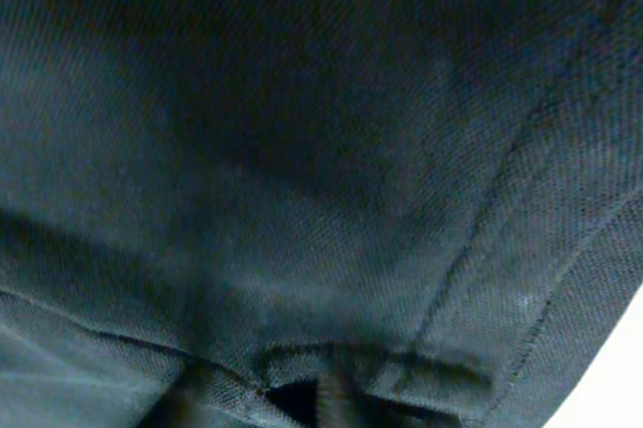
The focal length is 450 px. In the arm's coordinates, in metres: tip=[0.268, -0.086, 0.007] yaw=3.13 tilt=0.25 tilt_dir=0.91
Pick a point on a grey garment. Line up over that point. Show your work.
Grey garment: at (237, 182)
Going straight down, the gripper lands at: (271, 348)
Gap right in the image ≈ -0.007 m
Gap up in the image ≈ 0.041 m
Image right, in the arm's axes = (cos(yaw), sin(yaw)) = (cos(3.13), sin(3.13)) = (-1.000, 0.012)
Image up, in the arm's axes = (-sin(yaw), cos(yaw)) = (-0.012, -1.000)
Move = gap right · image right + gap up · image up = -0.007 · (-1.000, 0.012) + 0.041 · (-0.012, -1.000) = (0.007, -0.041) m
New position = tip + move = (0.268, -0.086) + (0.007, -0.041) = (0.275, -0.127) m
Length of the move = √(0.007² + (-0.041)²) = 0.042 m
Lined up already (within 0.02 m)? 0.042 ≥ 0.02, so no
